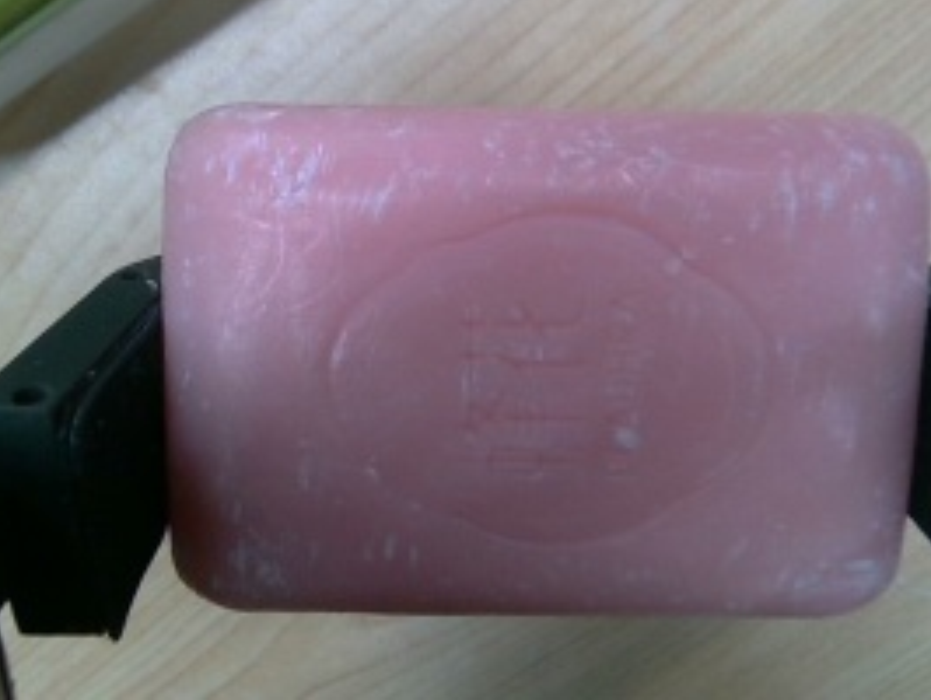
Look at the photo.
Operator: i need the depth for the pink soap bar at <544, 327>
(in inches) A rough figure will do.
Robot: 3in
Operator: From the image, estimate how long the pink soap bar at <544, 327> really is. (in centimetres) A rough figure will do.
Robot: 7cm
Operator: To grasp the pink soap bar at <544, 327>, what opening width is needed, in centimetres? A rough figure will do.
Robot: 5cm
